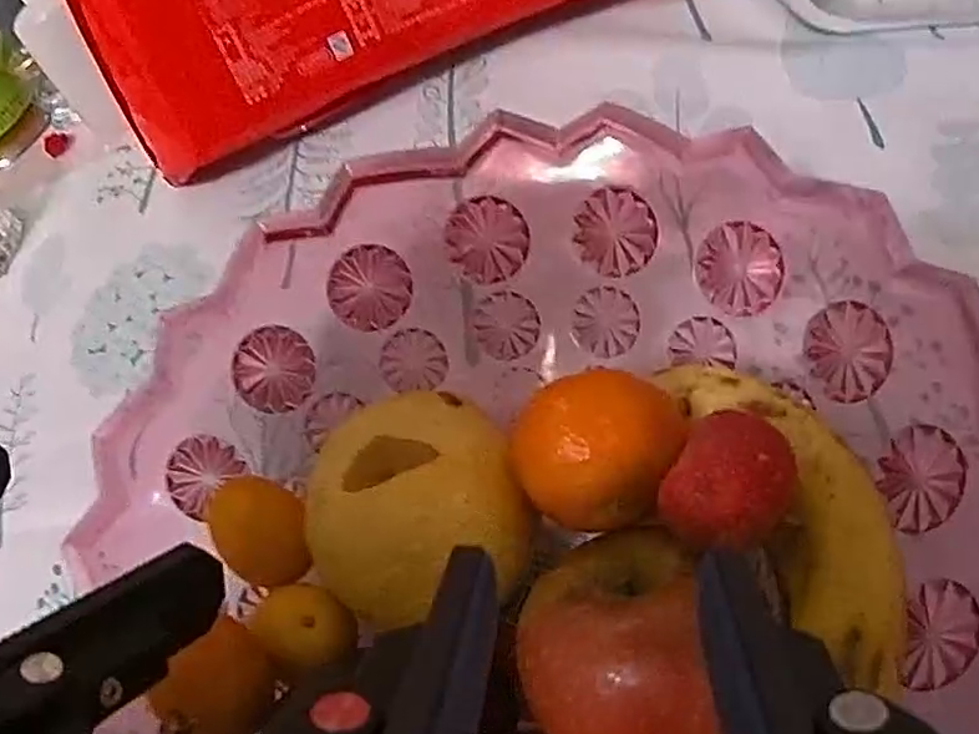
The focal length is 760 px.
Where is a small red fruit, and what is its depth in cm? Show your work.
Pixel: (725, 475)
Opposite edges: (701, 547), (765, 420)
Apparent size = √((765 − 701)² + (547 − 420)²) = 142 px
Real size ≈ 3.3 cm
Depth = focal length × real size ÷ apparent size = 760 × 3.3 ÷ 142 = 17.7 cm
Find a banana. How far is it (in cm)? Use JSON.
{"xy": [841, 510], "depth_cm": 17.8}
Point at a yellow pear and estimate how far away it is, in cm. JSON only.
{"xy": [410, 497], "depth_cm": 18.9}
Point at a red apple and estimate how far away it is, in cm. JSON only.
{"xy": [623, 666], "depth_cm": 16.7}
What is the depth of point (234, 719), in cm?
16.6
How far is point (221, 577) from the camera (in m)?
0.129
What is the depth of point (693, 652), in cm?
16.5
